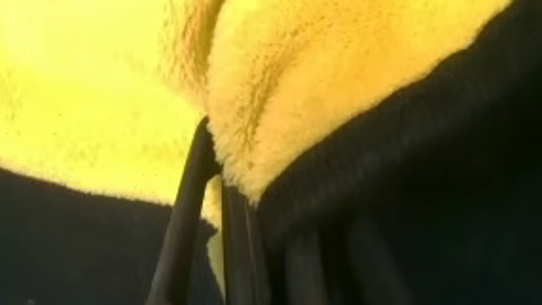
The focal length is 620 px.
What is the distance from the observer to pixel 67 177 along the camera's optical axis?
0.148 meters

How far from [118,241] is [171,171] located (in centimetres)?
2.3

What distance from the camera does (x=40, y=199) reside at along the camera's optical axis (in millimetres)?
150

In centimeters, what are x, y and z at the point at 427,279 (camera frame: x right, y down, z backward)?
(3.3, 2.7, -13.6)

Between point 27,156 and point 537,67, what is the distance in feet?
0.384

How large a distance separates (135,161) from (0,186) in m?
0.038

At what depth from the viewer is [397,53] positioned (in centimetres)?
12.6

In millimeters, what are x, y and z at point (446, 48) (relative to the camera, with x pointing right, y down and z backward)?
(35, -21, -128)

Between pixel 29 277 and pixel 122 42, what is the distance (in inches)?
2.59

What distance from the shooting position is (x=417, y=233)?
136mm

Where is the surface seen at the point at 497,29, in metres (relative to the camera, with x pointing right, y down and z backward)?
(0.045, -0.024, -0.126)

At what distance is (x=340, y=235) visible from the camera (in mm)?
103

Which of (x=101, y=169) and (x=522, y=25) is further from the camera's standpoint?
(x=101, y=169)

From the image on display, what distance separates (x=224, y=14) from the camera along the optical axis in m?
0.128

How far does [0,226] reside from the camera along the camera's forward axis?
0.153 m

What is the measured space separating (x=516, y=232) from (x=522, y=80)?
31 millimetres

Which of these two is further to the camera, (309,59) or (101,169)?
(101,169)

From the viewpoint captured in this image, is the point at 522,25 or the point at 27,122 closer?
the point at 522,25

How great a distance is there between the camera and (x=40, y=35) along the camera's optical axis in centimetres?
14.6

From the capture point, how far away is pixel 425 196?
0.442 feet

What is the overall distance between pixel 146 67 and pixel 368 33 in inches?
1.91
